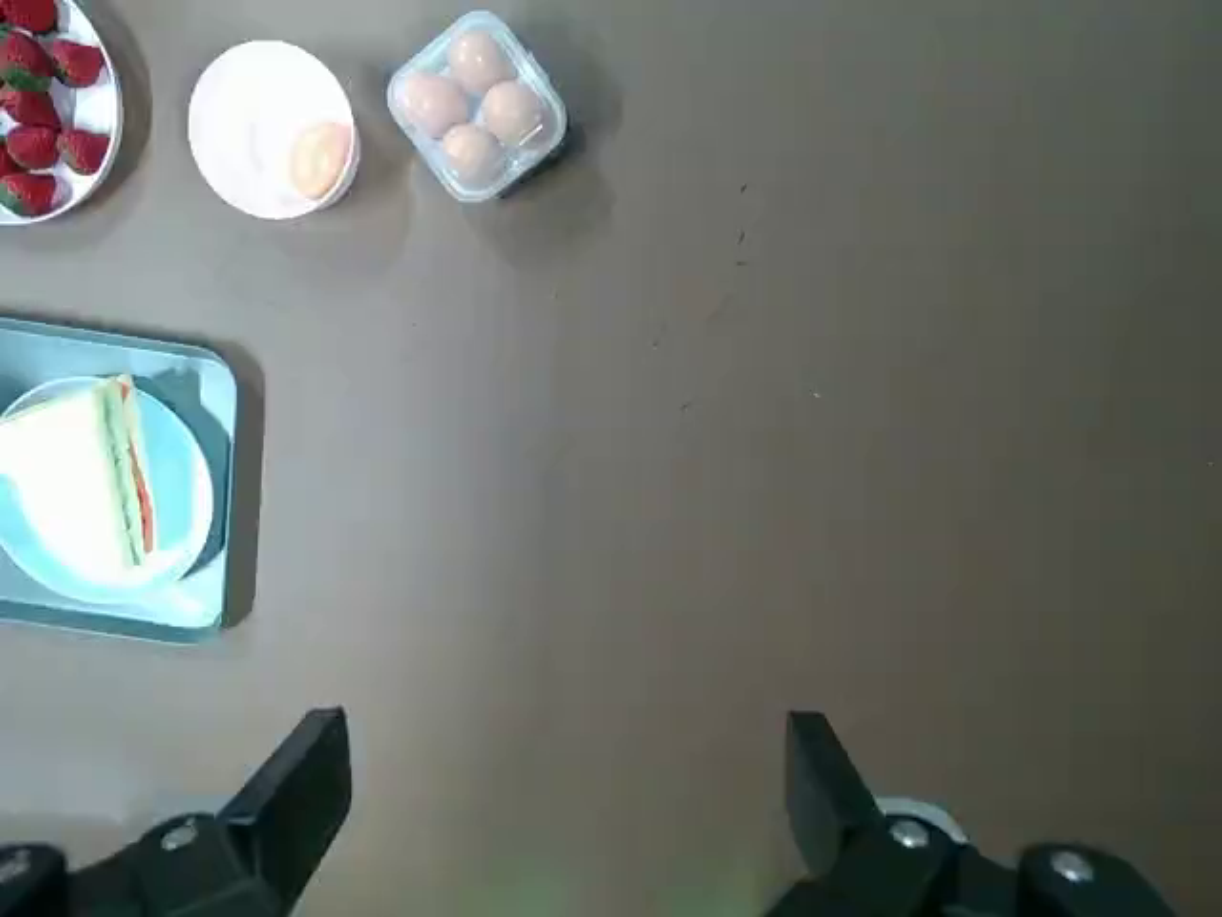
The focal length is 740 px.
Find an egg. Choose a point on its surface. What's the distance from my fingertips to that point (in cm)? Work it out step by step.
Where the fingertips would meet: pixel (573, 721), depth: about 15.6 cm
Egg: pixel (478, 58), depth: about 49.2 cm
Ahead = object depth - fingertip depth = 49.2 - 15.6 = 33.6 cm
Right of the fingertips: about -8.2 cm
Down from the fingertips: about -32.5 cm
Total distance = sqrt(ahead^2 + right^2 + down^2) = sqrt(33.6^2 + (-8.2)^2 + (-32.5)^2) = 47.5 cm
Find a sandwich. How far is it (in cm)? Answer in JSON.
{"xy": [73, 463], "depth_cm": 55.5}
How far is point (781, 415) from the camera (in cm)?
58.9
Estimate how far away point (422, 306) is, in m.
0.580
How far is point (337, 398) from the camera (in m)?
0.593
